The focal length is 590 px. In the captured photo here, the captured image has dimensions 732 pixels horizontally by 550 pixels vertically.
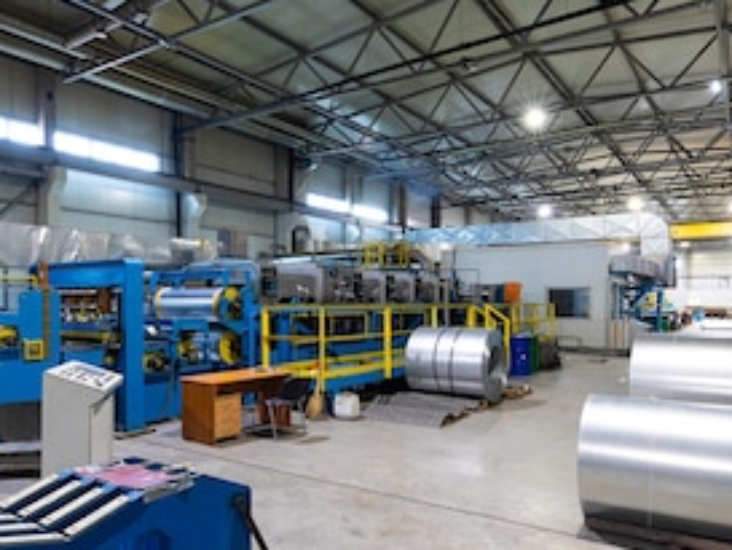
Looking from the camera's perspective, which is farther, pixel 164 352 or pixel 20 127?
pixel 20 127

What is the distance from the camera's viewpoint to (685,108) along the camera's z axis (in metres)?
15.1

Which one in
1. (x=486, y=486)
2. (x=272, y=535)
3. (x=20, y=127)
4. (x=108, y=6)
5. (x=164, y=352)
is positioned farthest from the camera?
(x=20, y=127)

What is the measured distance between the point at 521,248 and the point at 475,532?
1344 centimetres

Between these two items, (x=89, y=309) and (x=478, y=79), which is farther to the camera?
(x=478, y=79)

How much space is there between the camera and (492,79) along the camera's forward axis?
44.7 ft

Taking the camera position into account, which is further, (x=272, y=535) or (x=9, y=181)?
(x=9, y=181)

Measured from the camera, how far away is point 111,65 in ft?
33.9

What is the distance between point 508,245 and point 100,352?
41.4ft

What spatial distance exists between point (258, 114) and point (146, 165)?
3057mm

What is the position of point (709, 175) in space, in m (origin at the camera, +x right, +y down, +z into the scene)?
(11.87, -3.36, 22.12)

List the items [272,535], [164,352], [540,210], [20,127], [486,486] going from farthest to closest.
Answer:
[540,210] > [20,127] > [164,352] > [486,486] > [272,535]

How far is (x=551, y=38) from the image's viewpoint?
11.0 meters

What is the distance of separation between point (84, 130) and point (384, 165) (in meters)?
9.53

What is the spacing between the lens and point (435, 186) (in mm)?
22541

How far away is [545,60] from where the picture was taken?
12.5 m

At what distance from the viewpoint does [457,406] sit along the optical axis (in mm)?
7934

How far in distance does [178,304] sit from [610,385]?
795 centimetres

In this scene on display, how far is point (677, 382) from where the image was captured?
6496 millimetres

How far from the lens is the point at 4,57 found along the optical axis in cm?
1115

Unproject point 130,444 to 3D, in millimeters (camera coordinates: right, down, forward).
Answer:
(-2576, 1843, 6111)

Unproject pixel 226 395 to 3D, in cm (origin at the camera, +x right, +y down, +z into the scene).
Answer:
(-155, 134, 628)

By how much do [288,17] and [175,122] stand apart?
5286mm
